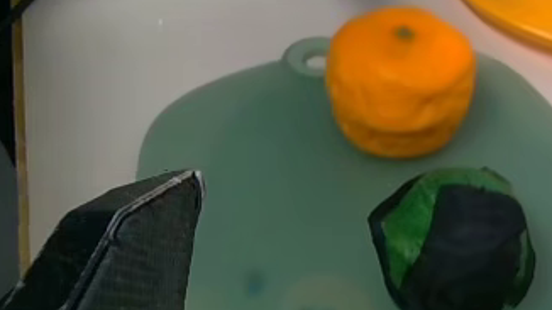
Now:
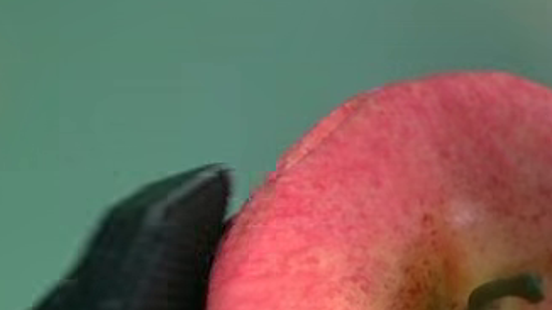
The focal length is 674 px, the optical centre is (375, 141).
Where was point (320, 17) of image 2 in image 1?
out of view
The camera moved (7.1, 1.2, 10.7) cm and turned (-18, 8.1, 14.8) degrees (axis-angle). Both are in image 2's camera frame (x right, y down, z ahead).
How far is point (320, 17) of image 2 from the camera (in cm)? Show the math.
Same point in image 1: out of view, so can't triangulate
Estimated depth ≈ 16.3 cm
